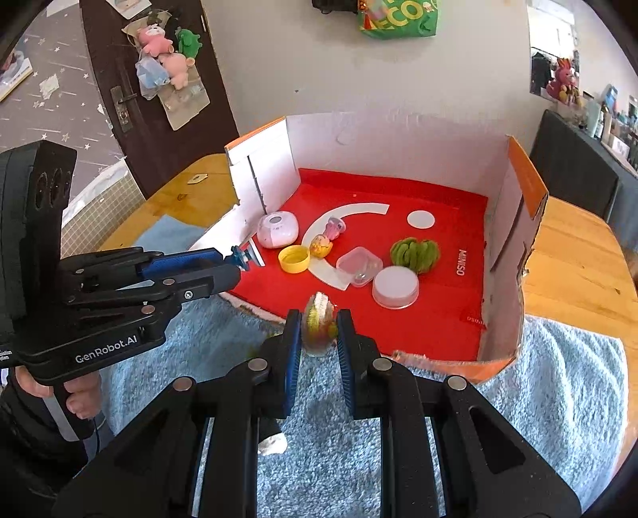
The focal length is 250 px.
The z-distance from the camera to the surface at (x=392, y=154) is 262 millimeters.
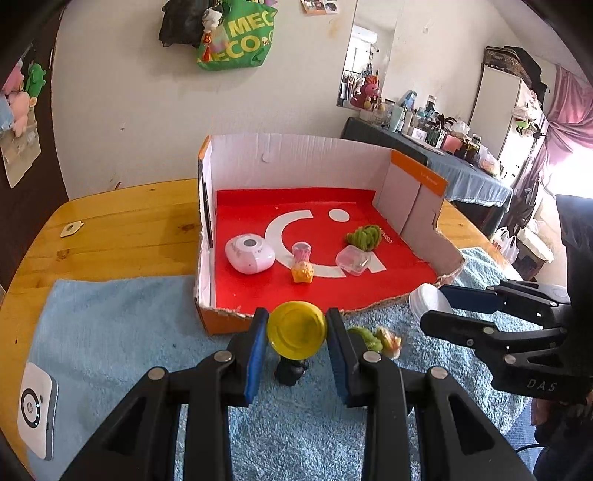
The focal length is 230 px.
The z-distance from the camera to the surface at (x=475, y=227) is 429 millimeters.
